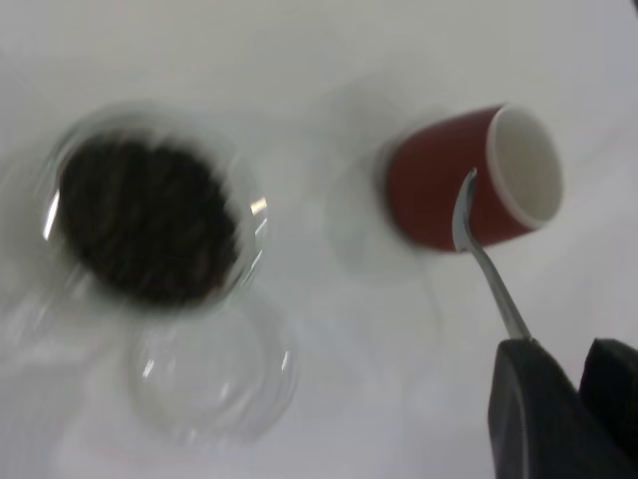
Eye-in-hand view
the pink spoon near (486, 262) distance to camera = 0.48 meters
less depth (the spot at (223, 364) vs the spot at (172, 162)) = The spot at (172, 162)
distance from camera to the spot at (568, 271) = 0.56 meters
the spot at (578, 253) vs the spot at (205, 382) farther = The spot at (578, 253)
